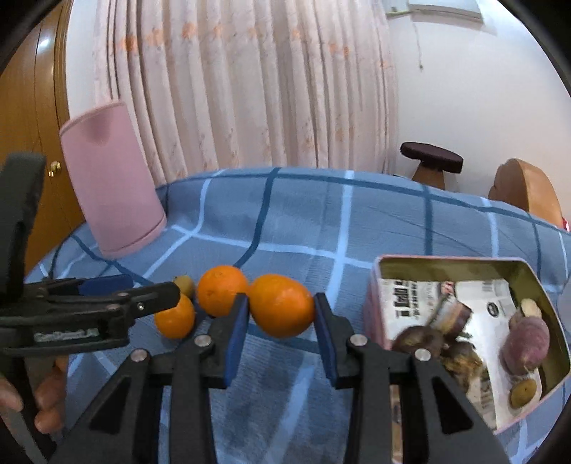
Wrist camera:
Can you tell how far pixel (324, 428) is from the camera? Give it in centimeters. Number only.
9.8

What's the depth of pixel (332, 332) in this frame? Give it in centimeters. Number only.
8.2

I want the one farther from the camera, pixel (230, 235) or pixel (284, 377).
pixel (230, 235)

